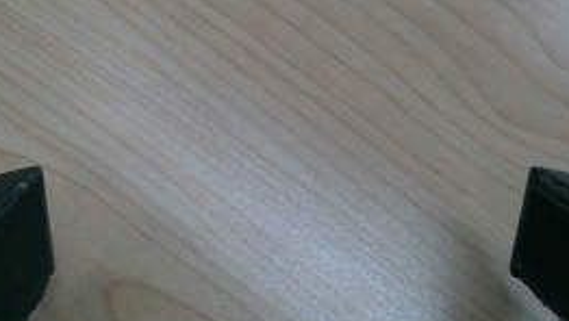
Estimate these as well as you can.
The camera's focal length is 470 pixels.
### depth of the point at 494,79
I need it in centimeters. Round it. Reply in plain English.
Estimated at 13 cm.

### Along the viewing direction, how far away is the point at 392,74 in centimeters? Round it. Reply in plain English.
The point at 392,74 sits about 13 cm away.

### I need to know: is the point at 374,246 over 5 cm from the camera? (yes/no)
Yes.

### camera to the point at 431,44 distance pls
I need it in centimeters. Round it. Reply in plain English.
Somewhere near 14 cm.

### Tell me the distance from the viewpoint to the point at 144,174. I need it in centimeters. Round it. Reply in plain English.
It's 11 cm away.

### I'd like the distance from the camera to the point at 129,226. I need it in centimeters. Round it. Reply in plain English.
I'd say 11 cm.

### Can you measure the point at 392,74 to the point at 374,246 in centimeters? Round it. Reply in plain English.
5 cm

